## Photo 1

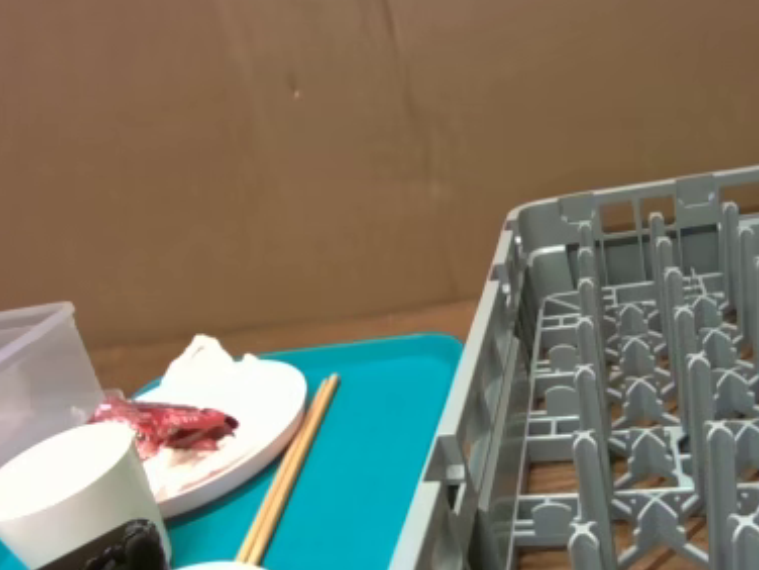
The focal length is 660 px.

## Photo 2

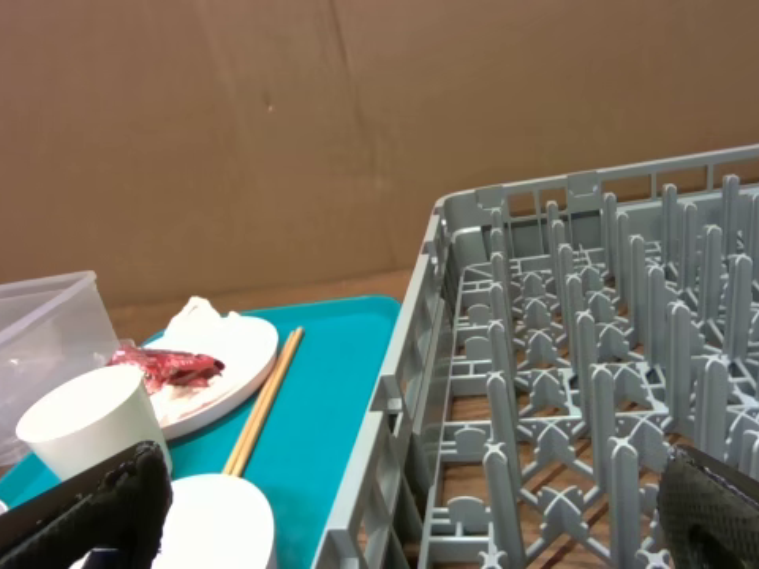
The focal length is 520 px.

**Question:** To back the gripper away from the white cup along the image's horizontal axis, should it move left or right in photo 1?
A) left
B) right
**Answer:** B)

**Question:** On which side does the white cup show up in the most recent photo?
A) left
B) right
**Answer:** A)

